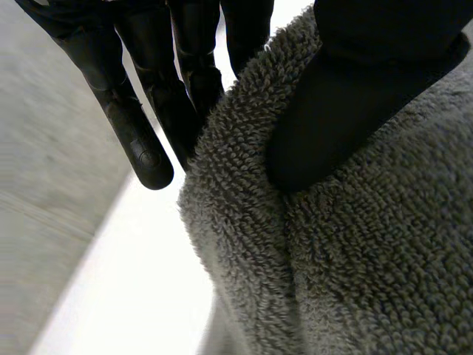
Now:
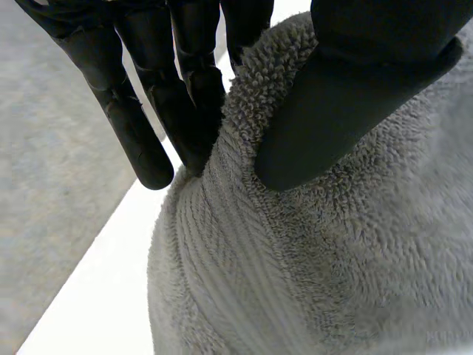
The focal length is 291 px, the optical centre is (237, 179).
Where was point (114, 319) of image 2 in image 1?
out of view
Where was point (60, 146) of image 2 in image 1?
out of view
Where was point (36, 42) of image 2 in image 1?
out of view
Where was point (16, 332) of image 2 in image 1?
out of view
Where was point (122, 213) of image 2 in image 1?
[44, 344]
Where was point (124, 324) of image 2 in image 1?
out of view
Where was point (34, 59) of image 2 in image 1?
out of view
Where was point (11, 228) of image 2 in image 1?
out of view
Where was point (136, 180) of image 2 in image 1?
[65, 293]
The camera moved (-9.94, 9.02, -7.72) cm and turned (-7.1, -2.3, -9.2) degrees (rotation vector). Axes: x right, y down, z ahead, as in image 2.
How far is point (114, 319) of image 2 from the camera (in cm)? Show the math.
Match in image 1: out of view, so can't triangulate
Depth ≈ 40.8 cm
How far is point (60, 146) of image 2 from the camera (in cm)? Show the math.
Match in image 1: out of view, so can't triangulate
Depth ≈ 55.3 cm
